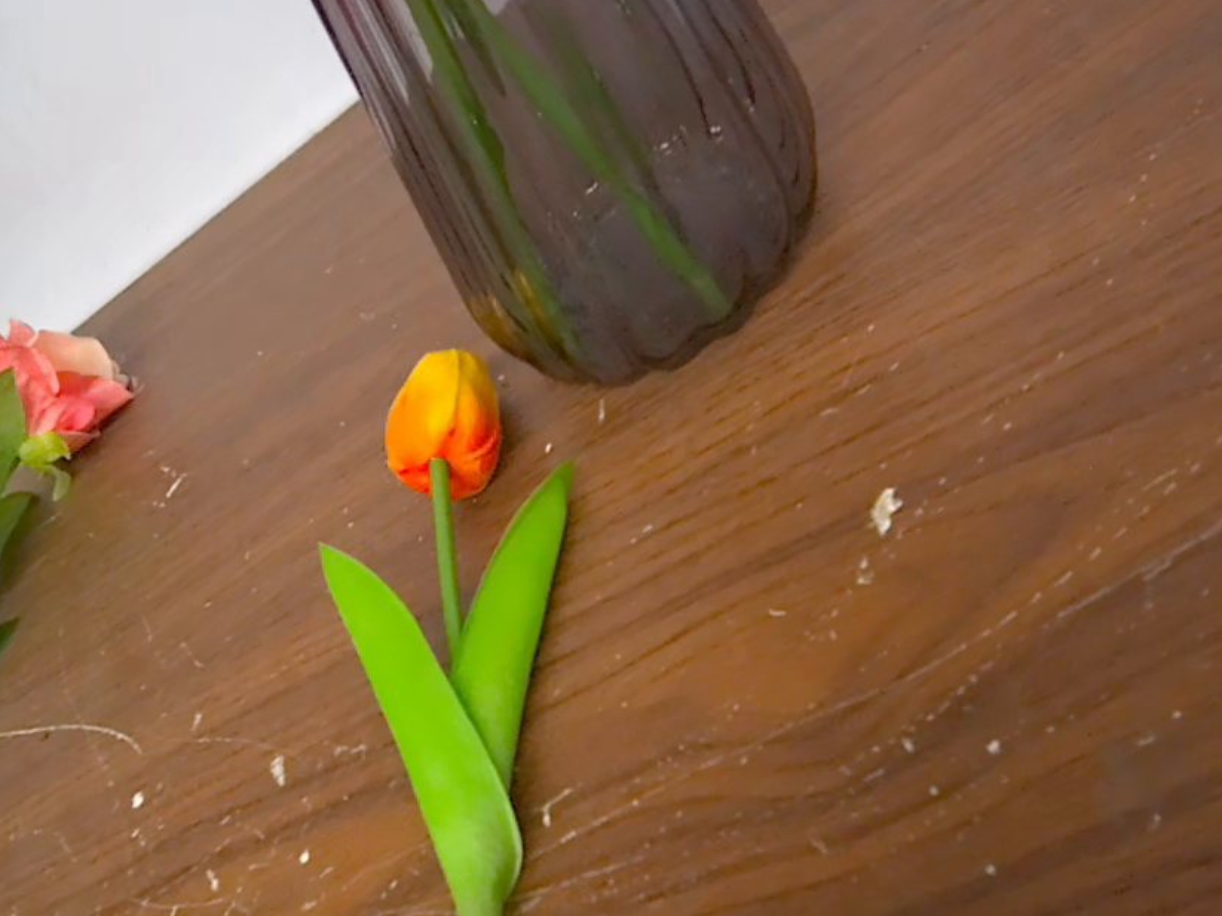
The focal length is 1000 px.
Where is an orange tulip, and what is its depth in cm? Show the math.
Pixel: (449, 411)
Opposite edges: (388, 423), (499, 423)
Size in the image = 499 - 388 = 111 px
Real size ≈ 3.2 cm
Depth = focal length × real size / size in the image = 1000 × 3.2 / 111 = 28.8 cm
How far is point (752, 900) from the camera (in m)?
0.18
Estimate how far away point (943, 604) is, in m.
0.19
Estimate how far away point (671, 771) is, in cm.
20.8
